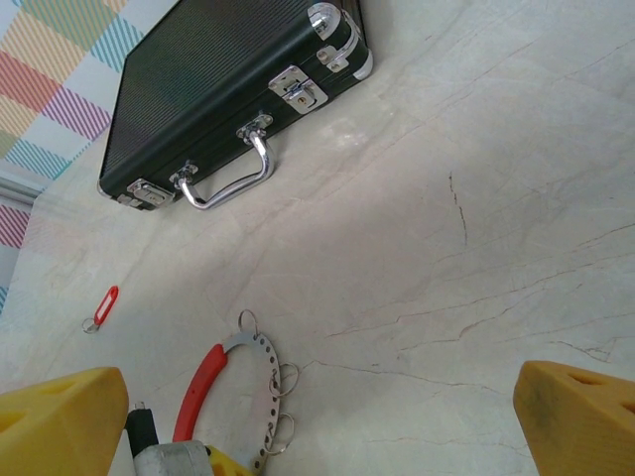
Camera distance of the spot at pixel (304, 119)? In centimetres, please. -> 32.3 cm
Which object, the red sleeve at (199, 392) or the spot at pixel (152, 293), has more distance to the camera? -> The spot at pixel (152, 293)
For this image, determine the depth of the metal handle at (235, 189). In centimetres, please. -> 33.9 cm
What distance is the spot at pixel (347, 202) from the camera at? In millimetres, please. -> 264 mm
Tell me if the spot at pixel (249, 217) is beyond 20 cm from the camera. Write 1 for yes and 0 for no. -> 1
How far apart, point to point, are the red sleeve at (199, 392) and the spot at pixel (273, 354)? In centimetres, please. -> 7.5 cm
